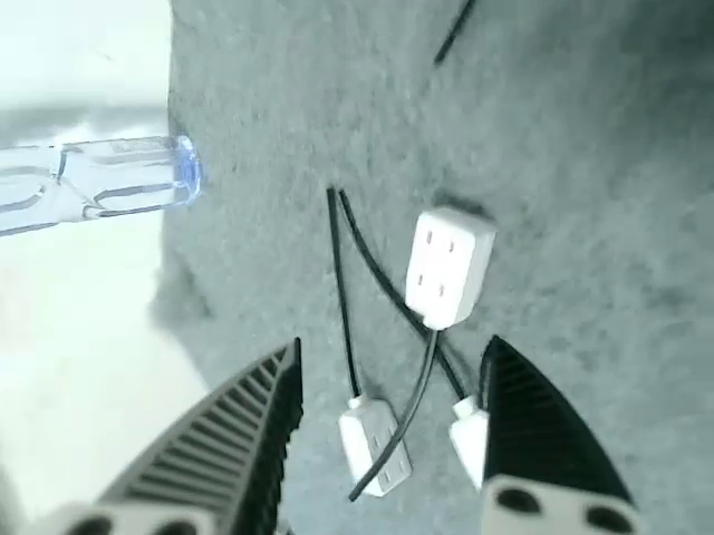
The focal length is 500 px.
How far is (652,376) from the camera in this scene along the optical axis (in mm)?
181

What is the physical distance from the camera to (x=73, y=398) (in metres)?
0.56

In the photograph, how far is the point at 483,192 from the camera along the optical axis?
219mm

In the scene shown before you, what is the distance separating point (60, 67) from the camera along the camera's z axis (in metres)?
0.40

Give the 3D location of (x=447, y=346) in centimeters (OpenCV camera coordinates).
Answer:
(4.8, 4.0, 25.8)

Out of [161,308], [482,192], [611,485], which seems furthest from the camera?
[161,308]

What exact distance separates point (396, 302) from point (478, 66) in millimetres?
126

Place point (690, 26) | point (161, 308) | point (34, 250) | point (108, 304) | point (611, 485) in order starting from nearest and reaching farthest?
point (611, 485) < point (690, 26) < point (34, 250) < point (108, 304) < point (161, 308)

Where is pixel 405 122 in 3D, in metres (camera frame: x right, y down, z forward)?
(0.025, -0.071, 0.245)

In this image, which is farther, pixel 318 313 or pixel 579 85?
pixel 318 313

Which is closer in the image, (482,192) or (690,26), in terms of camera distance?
(690,26)

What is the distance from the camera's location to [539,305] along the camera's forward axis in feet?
0.69

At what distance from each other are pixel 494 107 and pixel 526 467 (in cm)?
16.0

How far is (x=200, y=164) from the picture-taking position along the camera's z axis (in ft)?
1.46

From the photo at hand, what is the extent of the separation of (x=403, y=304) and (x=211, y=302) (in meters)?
0.29

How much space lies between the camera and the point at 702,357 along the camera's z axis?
16.6 centimetres

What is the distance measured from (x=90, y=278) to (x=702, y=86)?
52.8 cm

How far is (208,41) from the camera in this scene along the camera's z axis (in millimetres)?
384

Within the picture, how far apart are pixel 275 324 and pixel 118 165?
18.2 cm

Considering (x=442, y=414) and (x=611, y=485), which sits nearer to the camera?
(x=611, y=485)

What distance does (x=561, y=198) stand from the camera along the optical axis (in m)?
0.19

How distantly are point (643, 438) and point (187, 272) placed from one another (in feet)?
1.50

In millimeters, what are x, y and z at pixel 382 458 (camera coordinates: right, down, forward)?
(15, 105, 278)
